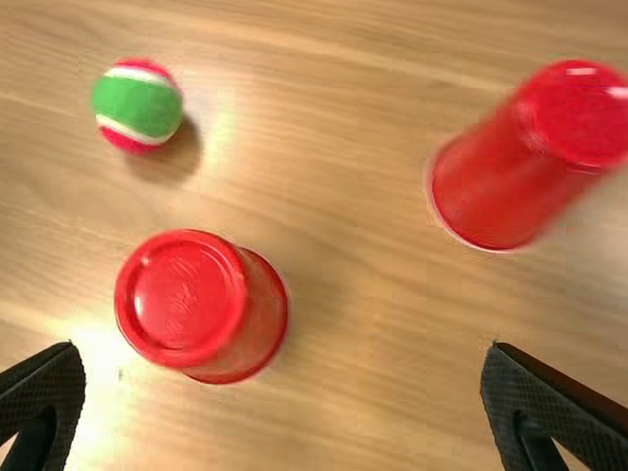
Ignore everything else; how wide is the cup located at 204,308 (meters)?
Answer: 0.060 m
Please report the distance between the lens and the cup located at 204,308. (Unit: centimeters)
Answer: 18.8 cm
